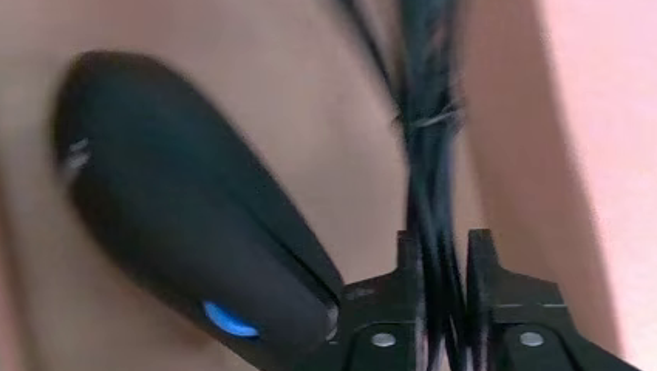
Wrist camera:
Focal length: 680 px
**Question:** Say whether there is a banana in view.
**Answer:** No, there isn't.

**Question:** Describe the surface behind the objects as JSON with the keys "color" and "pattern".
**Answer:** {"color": "pinkish beige", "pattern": "plain"}

**Question:** Out of point column 13, row 10 and point column 382, row 5, which is closer in?
**Answer:** It looks like point column 13, row 10 is nearer.

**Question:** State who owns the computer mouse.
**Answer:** Can't tell from the photo.

**Question:** From where this photo was taken, how far away is point column 326, row 201?
**Answer:** That's 0.244 metres.

**Question:** What's the camera's distance to point column 220, row 297?
**Answer:** About 0.184 metres from the camera.

**Question:** How much farther off is point column 283, row 110 than the black mouse at pixel column 181, row 228?
**Answer:** 0.061 metres more distance.

